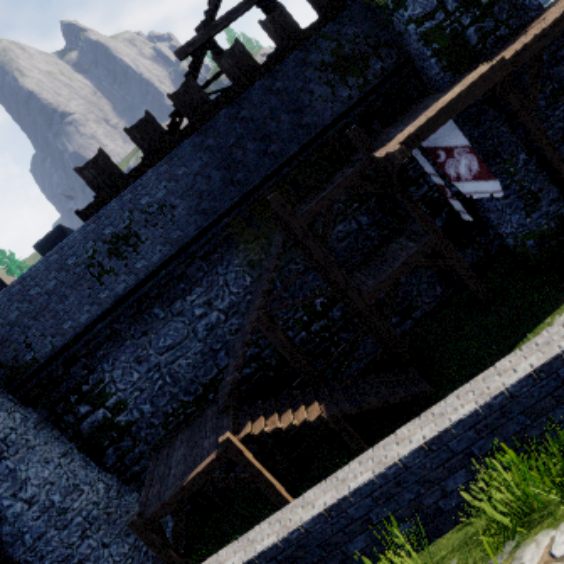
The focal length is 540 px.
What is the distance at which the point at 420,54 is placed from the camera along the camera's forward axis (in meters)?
16.7

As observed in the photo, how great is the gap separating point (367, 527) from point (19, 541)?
14195 mm

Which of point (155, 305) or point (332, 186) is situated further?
point (155, 305)

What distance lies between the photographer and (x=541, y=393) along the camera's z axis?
606 cm

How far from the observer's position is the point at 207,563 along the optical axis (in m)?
7.92

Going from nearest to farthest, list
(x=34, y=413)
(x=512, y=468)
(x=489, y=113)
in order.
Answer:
(x=512, y=468) < (x=489, y=113) < (x=34, y=413)

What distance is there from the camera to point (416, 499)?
6717 millimetres

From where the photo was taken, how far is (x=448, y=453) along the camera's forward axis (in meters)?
6.45

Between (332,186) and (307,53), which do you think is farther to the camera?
(307,53)

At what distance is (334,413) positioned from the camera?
15.0m

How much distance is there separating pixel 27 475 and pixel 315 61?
50.8 ft

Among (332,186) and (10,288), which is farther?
(10,288)

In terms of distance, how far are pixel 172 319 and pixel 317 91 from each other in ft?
30.4

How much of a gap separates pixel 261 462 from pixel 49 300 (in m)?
8.91

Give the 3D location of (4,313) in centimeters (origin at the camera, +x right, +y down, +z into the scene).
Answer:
(-874, 87, 1822)

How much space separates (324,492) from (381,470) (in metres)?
0.92

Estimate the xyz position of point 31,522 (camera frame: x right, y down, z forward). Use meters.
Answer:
(-7.06, 6.71, 17.12)

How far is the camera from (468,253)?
19.8m

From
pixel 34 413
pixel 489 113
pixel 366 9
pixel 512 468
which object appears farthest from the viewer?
pixel 34 413

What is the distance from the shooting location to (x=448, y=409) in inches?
258

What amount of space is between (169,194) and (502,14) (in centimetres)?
1215

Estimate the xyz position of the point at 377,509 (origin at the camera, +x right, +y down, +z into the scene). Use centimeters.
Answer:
(119, 268, 682)

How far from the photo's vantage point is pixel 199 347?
1954cm
